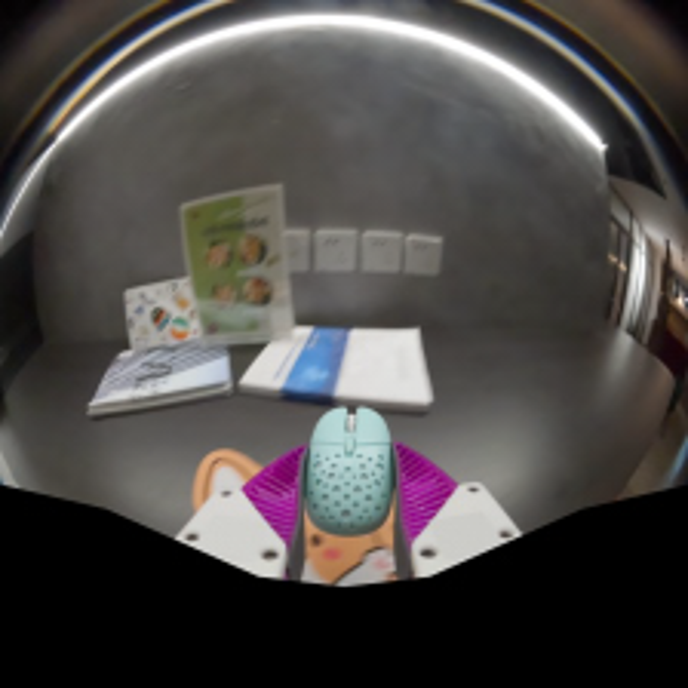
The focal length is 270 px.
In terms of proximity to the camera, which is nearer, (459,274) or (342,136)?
(342,136)

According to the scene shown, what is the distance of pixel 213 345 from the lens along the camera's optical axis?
1.768 feet

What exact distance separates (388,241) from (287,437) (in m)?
0.46

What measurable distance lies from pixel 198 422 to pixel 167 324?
0.32 metres

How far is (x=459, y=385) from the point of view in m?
0.46

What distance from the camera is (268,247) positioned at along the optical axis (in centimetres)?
47.3

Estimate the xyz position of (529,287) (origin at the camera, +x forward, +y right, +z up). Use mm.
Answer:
(662, 564, 171)

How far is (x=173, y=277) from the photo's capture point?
53.7 cm

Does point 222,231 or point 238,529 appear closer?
point 238,529

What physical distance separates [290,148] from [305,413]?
52.4 cm

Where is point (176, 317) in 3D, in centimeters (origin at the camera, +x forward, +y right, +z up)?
(54.1, -39.4, 5.9)

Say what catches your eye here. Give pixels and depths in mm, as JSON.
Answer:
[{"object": "pale mint-green mouse", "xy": [348, 471], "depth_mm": 114}, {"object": "booklet", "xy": [161, 376], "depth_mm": 415}, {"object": "grey desk", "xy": [523, 385], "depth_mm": 455}]

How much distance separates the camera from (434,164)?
495 mm

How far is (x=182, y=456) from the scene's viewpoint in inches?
11.28

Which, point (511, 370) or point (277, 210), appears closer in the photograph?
point (277, 210)

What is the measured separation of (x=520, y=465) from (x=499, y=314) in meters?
0.52

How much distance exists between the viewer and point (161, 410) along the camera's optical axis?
1.179ft

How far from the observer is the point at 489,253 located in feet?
1.99
